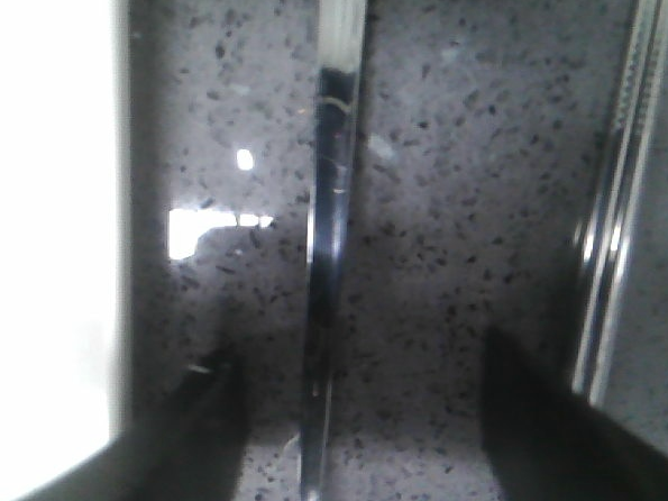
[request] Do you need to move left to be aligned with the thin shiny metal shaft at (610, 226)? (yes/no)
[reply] No
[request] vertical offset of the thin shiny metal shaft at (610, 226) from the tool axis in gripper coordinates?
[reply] Up by 0.031 m
